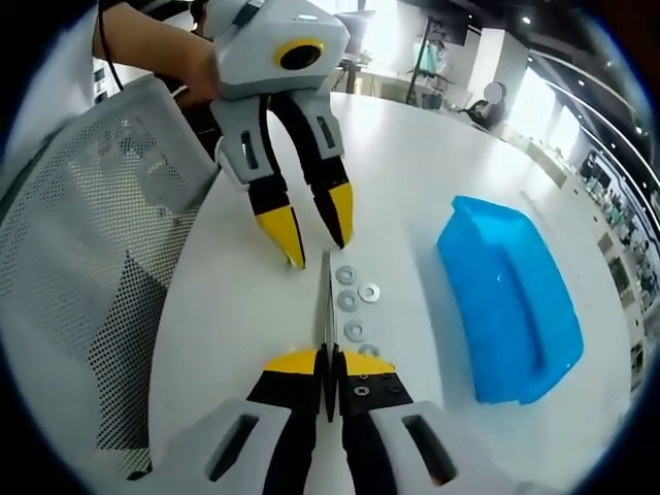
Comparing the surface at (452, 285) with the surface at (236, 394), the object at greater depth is the surface at (452, 285).
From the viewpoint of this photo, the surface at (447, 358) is 12.7 cm away.
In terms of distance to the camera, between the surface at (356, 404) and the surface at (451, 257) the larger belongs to the surface at (451, 257).
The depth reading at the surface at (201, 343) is 11.6 cm.
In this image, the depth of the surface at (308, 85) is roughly 11.7 cm.
